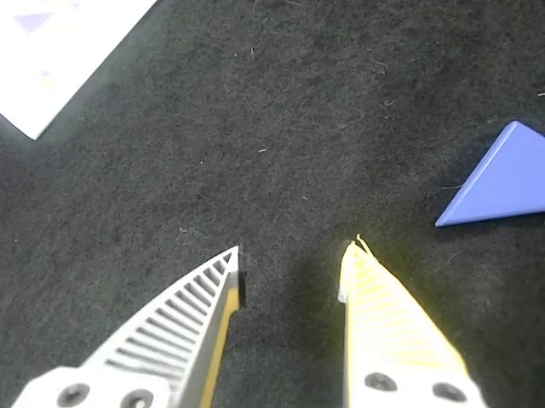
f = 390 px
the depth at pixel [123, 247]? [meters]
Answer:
0.157 meters.
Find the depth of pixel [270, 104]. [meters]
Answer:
0.164 meters.
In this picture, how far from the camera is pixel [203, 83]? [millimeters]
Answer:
171 millimeters.
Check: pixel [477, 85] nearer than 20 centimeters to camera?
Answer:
Yes.
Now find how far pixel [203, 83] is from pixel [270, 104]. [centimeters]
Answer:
3.2 centimeters.
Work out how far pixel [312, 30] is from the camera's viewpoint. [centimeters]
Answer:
17.1 centimeters.
